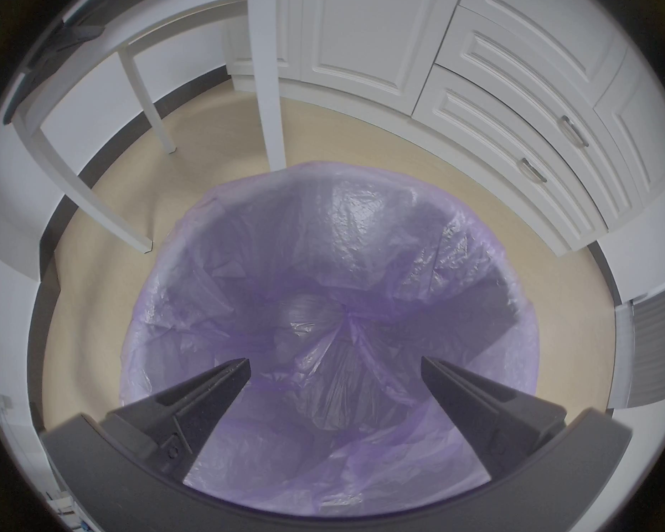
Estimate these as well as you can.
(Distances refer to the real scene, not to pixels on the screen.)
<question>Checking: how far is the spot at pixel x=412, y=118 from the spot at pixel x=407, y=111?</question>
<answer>2.5 centimeters.</answer>
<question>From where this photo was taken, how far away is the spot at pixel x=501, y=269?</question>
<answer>9.6 centimeters.</answer>
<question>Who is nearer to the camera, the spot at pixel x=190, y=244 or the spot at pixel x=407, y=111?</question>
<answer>The spot at pixel x=190, y=244.</answer>
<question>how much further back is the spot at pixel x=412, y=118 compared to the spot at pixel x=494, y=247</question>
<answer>34.5 centimeters.</answer>
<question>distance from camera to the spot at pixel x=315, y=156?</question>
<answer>44.4 centimeters.</answer>
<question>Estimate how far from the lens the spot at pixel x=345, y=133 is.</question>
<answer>49.8 centimeters.</answer>
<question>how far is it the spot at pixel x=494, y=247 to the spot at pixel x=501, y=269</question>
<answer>1.6 centimeters.</answer>
